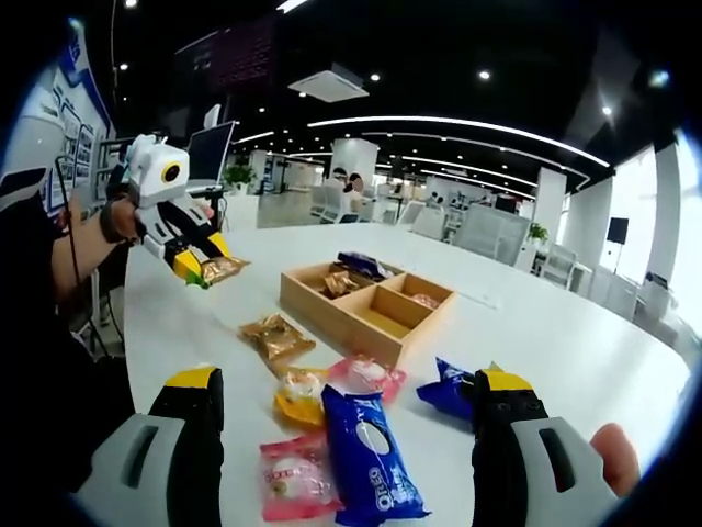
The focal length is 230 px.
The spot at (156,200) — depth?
Around 7.7 in.
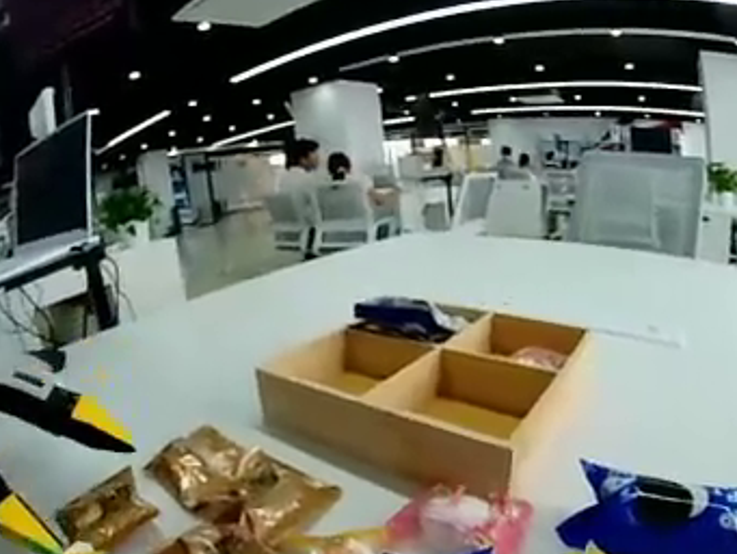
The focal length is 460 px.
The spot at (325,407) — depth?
Around 11.4 in.
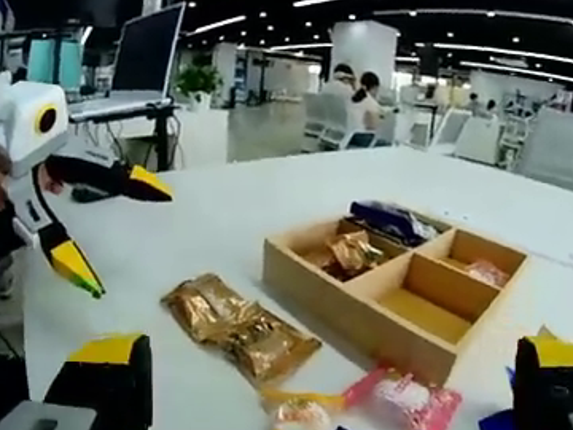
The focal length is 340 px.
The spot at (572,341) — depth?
Around 8.4 in.
